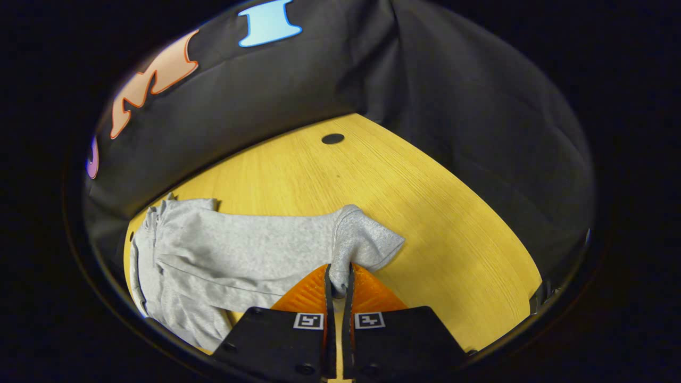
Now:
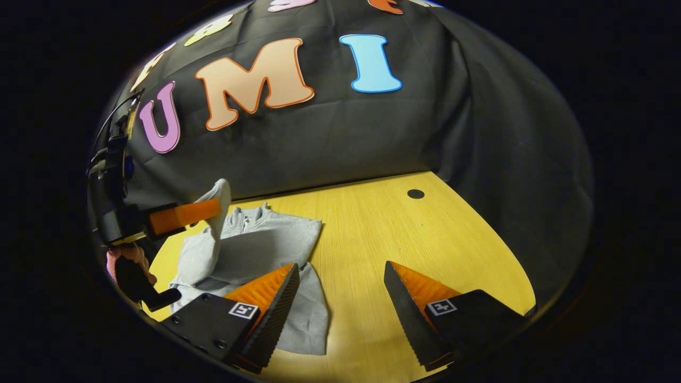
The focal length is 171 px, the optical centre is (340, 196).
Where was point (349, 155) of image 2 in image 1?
[243, 113]
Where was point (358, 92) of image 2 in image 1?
[247, 47]
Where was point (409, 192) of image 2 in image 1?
[325, 139]
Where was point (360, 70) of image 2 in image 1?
[251, 26]
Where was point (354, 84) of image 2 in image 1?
[243, 42]
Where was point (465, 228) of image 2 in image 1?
[404, 174]
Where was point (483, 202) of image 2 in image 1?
[432, 143]
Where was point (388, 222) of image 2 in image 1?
[289, 182]
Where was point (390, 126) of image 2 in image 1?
[288, 70]
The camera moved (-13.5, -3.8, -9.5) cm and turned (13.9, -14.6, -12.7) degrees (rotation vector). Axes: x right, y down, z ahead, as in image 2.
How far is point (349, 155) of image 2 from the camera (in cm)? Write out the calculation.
Match in image 1: (243, 113)
Lens distortion: too large to triangulate
Depth by eye ~ 54.7 cm
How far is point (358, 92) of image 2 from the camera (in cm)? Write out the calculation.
Match in image 1: (247, 47)
Lens distortion: too large to triangulate
Depth by eye ~ 45.1 cm
